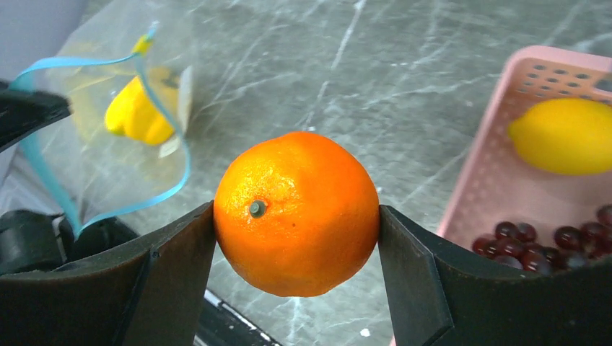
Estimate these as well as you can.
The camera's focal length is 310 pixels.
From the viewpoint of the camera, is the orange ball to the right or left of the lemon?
left
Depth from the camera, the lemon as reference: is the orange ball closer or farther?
closer
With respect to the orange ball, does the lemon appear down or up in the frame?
up
